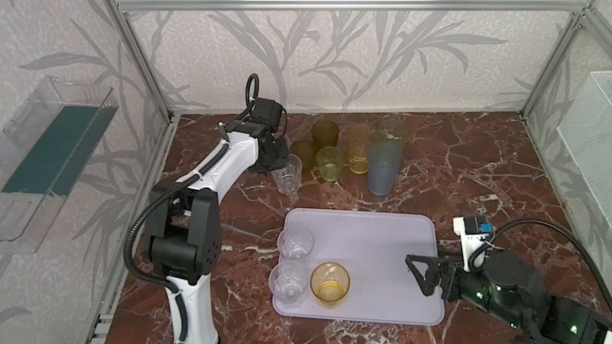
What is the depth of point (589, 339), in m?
0.509
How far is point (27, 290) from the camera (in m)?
0.718
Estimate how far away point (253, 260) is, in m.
0.924
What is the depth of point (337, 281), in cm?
86.1
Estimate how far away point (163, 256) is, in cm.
53.3
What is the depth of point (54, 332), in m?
0.787
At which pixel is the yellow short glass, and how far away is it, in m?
(330, 281), 0.869 m
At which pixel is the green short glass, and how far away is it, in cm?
(330, 159), 107.2 cm
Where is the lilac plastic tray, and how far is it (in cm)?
(375, 248), 96.7 cm
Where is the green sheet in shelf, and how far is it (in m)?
(71, 139), 0.676 m
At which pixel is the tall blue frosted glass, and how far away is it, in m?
(385, 156), 1.035 m
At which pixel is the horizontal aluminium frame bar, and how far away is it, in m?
(554, 3), 0.969 m
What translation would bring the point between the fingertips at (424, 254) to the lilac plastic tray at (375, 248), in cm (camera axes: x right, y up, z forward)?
-6.8, -4.9, 23.1
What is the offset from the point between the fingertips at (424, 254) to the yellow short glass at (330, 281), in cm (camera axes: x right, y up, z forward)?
-18.1, -10.0, 13.3
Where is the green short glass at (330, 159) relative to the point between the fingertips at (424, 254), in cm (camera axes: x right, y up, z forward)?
-18.1, 17.4, 33.6
